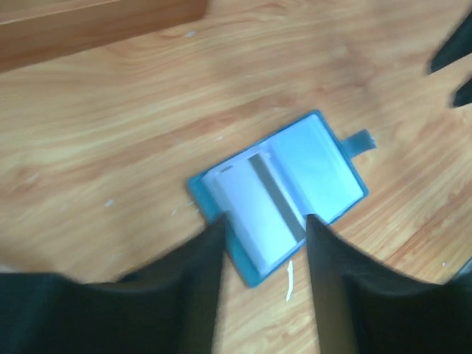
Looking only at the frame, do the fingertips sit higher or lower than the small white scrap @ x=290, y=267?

Higher.

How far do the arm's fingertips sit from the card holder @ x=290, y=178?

14.4 centimetres.

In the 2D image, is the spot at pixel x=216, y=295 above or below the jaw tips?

Below.

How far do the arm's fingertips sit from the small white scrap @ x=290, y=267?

14.8 centimetres.

